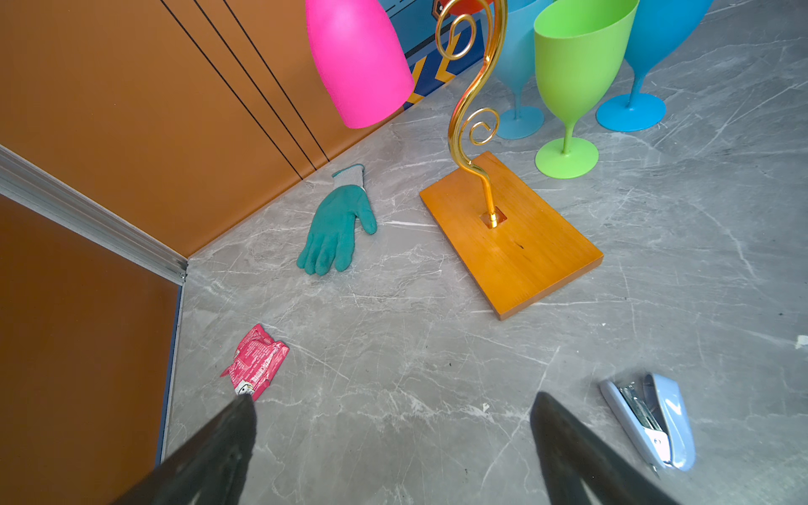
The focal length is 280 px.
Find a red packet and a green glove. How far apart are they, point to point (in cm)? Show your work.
Red packet: at (259, 356), depth ≈ 38.9 cm
Green glove: at (329, 243), depth ≈ 44.8 cm
Difference in the image plane ≈ 16.8 cm
Depth difference = 44.8 - 38.9 = 5.9 cm
Straight-line distance = √(difference in the image plane² + depth difference²) = √(16.8² + 5.9²) = 17.8 cm
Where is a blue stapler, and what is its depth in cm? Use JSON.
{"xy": [655, 421], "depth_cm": 21.2}
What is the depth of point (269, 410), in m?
0.36
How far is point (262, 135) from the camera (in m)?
0.56
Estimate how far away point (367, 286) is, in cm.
40.1
